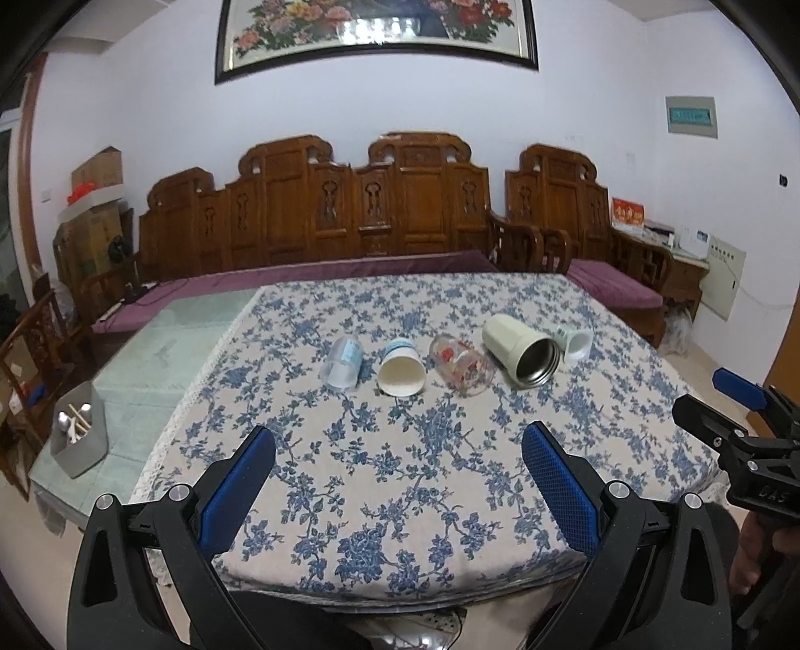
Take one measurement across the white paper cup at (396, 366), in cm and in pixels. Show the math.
Actual size ≈ 6.7 cm
Edges: (380, 363), (426, 372)
Size in pixels = √((426 - 380)² + (372 - 363)²) = 47 px
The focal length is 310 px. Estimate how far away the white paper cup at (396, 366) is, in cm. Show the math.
Depth = focal length · actual size / size in pixels = 310 · 6.7 / 47 = 44.2 cm
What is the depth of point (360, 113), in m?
1.235
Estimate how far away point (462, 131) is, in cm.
130.0
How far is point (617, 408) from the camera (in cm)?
39.8
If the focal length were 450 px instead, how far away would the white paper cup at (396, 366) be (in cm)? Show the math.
Depth = focal length · actual size / size in pixels = 450 · 6.7 / 47 = 64.1 cm
